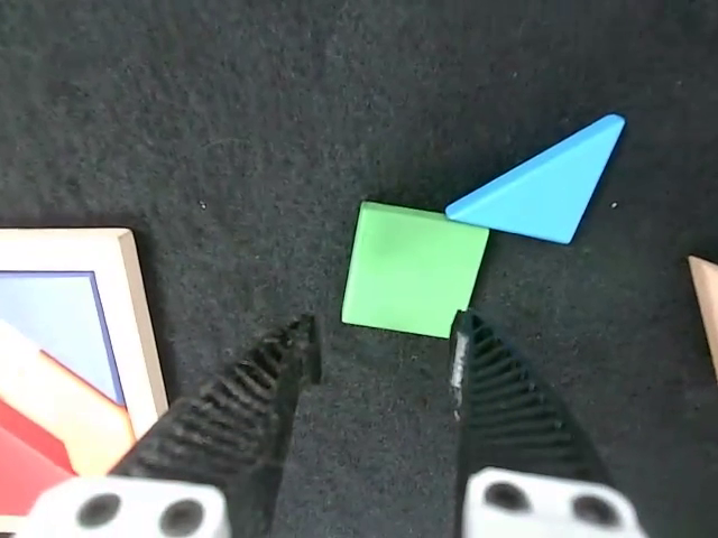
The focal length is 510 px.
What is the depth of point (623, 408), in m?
0.166
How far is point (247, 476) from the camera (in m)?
0.082
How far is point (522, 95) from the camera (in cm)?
13.5
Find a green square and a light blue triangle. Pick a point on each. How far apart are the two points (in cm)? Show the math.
Green square: pixel (413, 269), depth ~ 14.4 cm
Light blue triangle: pixel (543, 186), depth ~ 13.5 cm
Difference in the image plane ~ 4.0 cm
Depth difference = 14.4 - 13.5 = 0.9 cm
Straight-line distance = sqrt(difference in the image plane**2 + depth difference**2) = sqrt(4.0**2 + 0.9**2) = 4.1 cm
